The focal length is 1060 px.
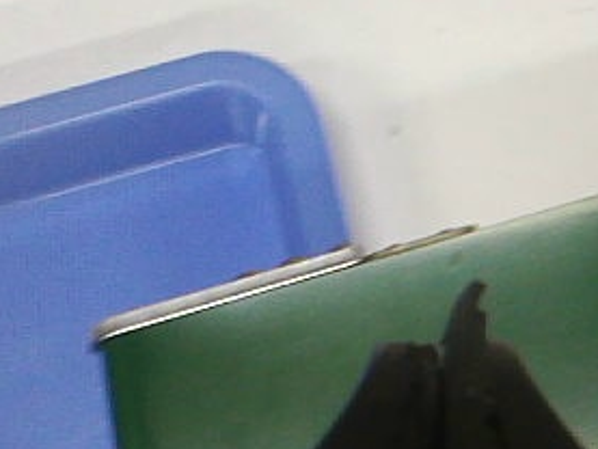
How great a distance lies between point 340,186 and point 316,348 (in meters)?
0.09

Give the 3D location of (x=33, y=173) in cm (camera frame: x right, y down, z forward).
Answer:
(-9.0, -1.8, 38.1)

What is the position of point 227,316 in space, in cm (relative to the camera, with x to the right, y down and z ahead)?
(-1.9, 2.5, 30.1)

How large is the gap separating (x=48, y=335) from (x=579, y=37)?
21.4cm

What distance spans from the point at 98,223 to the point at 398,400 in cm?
29.1

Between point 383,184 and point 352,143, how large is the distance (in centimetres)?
1.9

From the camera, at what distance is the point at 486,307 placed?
29.1cm

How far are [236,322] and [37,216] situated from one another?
11.9 cm

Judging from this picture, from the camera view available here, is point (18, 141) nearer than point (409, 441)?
No

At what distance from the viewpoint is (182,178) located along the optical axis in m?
0.39

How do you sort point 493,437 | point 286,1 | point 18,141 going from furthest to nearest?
point 286,1
point 18,141
point 493,437

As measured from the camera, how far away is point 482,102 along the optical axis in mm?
376

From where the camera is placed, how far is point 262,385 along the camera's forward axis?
11.61 inches

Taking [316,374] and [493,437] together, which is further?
[316,374]

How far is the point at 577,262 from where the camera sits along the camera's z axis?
0.29 meters

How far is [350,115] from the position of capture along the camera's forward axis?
38.3cm

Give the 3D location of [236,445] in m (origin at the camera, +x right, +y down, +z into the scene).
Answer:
(-0.016, 0.059, 0.292)

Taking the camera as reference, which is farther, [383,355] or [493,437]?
[383,355]

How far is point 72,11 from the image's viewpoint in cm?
41.5

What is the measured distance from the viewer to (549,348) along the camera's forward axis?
285 mm

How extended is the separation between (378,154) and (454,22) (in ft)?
0.20

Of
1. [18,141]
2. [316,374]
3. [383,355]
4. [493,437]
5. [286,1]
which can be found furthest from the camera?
[286,1]

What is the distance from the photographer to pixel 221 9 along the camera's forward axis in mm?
406
